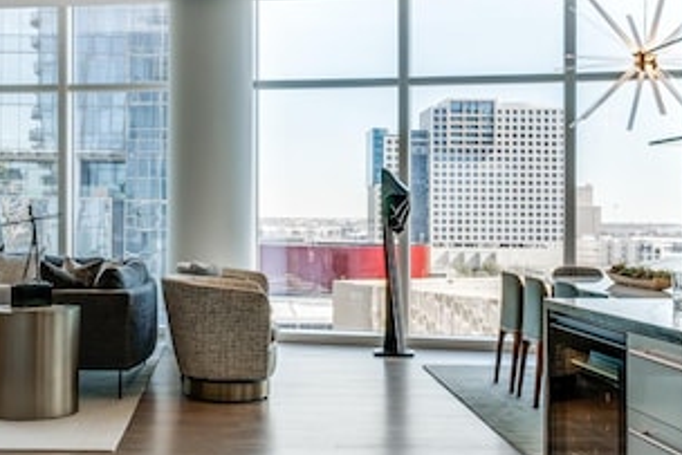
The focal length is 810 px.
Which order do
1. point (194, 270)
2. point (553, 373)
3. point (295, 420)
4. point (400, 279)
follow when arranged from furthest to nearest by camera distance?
point (400, 279) → point (194, 270) → point (295, 420) → point (553, 373)

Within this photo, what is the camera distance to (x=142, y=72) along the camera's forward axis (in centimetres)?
803

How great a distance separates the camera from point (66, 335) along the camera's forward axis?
4.55m

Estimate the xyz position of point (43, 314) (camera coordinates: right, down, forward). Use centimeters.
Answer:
(-168, 50, 442)

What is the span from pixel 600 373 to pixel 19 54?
7.41 m

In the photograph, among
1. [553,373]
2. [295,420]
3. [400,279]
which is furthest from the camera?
[400,279]

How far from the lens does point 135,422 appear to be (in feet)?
14.5

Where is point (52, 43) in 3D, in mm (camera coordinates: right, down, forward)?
(-2944, -1872, 8048)

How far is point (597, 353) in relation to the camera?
7.27ft

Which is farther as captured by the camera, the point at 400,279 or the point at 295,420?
the point at 400,279

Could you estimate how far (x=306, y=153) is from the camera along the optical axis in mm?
7887

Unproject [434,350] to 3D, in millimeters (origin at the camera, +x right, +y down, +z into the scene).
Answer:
(841, 1143, 7536)

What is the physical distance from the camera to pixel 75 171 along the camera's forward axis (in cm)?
801

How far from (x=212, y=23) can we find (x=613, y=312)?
18.5 ft

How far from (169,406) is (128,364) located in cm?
40

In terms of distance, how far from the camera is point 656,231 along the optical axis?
7.44 meters

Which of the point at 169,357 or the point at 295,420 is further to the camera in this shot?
the point at 169,357

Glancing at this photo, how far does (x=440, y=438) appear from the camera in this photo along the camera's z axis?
4308 millimetres

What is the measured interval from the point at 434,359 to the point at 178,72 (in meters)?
3.40

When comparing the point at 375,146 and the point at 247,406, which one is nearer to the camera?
the point at 247,406

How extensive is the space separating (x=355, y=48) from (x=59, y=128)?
3.08 m

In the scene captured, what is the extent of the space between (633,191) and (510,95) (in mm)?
1405

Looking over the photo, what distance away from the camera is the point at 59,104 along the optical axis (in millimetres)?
8025
